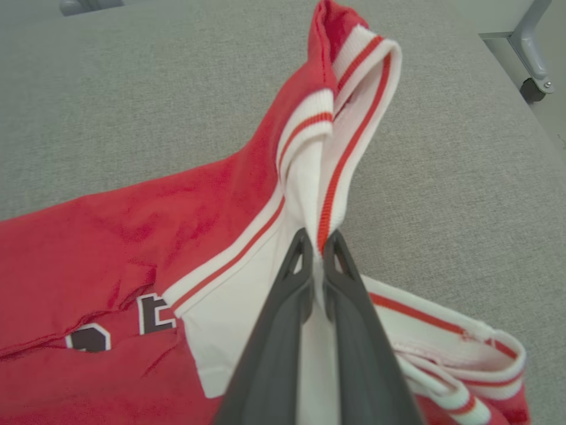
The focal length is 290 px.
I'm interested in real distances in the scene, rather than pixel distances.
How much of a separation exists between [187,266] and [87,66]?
21.2 cm

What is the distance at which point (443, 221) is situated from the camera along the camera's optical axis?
20.2 centimetres

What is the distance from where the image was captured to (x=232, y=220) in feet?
0.596

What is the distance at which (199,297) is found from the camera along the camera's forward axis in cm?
16.7

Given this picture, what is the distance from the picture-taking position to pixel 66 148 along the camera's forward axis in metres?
0.224

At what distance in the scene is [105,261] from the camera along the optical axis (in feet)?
0.616

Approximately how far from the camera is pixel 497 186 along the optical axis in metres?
0.213

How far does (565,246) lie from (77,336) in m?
0.332

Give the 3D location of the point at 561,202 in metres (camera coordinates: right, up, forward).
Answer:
(0.219, 0.008, 0.207)

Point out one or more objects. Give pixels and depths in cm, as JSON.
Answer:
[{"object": "garment", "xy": [106, 254], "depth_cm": 19.0}]

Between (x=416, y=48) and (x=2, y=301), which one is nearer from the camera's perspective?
(x=2, y=301)

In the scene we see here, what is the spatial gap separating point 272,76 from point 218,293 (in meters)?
0.187

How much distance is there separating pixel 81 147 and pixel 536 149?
365 mm

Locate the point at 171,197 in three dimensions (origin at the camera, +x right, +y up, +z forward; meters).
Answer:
(-0.073, 0.010, 0.198)

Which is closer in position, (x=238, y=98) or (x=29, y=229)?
(x=29, y=229)

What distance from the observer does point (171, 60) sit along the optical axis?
10.27 inches

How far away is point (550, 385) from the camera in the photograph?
0.532 ft

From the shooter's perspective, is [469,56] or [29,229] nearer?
[29,229]
